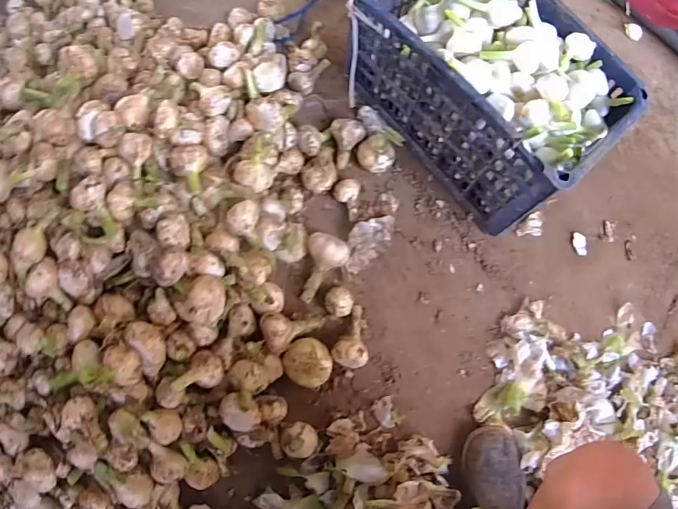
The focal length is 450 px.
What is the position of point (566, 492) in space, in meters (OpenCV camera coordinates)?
(0.171, 0.193, 0.288)

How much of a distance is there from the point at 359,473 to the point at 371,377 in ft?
0.520

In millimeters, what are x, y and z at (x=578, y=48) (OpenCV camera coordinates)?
(382, -343, 609)

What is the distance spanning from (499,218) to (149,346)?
0.569m

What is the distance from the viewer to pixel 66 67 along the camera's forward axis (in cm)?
59.4

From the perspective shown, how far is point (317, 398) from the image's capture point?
2.277ft

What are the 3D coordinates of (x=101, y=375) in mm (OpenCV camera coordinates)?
(-310, 153, 507)

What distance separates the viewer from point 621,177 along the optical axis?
816 millimetres

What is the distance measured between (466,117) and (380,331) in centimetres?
36.3

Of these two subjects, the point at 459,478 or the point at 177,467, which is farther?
the point at 459,478

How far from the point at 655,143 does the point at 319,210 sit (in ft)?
2.614

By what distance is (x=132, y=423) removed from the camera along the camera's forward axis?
544 mm

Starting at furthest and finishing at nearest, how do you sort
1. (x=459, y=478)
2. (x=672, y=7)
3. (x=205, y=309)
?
(x=672, y=7) > (x=459, y=478) > (x=205, y=309)

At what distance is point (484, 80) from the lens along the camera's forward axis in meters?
0.563

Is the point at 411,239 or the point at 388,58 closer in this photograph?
the point at 388,58

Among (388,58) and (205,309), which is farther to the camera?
(388,58)

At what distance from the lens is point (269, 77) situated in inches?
27.97

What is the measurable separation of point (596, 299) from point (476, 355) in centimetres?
26.4

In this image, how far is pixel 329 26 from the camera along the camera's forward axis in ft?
2.841

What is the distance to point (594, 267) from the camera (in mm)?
756

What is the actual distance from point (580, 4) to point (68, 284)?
128.5 centimetres

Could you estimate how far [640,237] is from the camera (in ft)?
2.569

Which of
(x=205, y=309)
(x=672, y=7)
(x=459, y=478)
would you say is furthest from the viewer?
(x=672, y=7)
